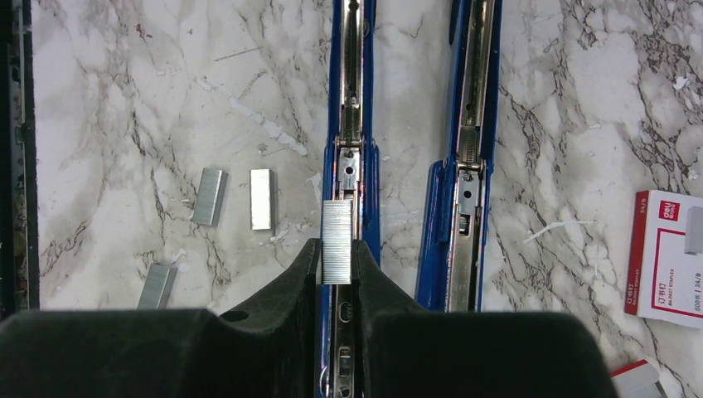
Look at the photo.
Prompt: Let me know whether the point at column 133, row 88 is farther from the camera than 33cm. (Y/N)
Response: N

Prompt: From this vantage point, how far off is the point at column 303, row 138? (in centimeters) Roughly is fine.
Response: 22cm

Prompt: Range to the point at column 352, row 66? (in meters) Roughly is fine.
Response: 0.19m

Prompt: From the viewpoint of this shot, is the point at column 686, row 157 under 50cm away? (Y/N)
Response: Y

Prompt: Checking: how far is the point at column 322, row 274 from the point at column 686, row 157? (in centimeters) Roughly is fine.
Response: 22cm

